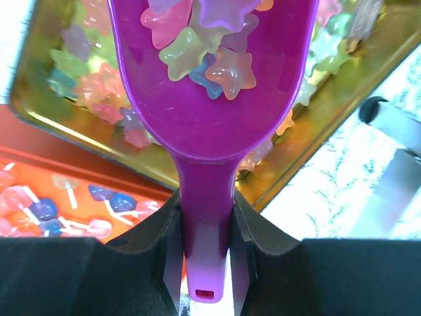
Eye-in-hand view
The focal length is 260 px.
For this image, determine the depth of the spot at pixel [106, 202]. Approximately 23.2 centimeters.
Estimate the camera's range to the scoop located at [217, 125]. Approximately 8.8 centimeters.
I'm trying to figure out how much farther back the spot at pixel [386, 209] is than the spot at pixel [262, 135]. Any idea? Approximately 9.6 centimeters.
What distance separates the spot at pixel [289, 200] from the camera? Approximately 25.7 centimeters.
